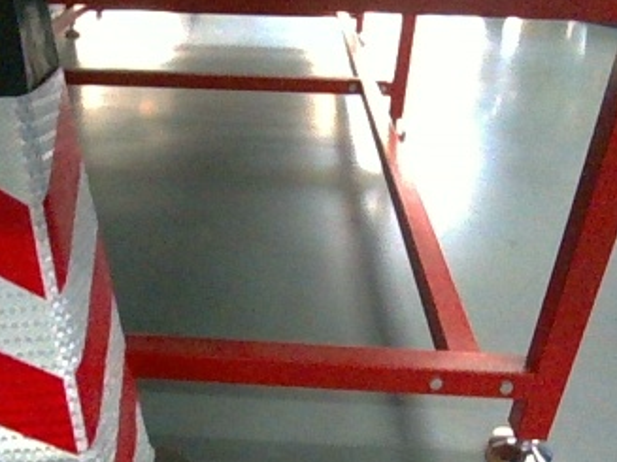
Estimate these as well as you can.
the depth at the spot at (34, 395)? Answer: 0.530 meters.
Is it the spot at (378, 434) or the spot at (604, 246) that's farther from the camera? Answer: The spot at (378, 434).
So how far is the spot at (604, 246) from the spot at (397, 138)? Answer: 0.825 meters.
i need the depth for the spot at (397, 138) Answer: 1.596 meters.
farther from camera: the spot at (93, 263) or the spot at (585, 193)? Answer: The spot at (585, 193).
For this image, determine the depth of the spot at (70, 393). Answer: 0.534 meters.
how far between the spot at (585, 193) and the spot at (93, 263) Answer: 0.490 meters.
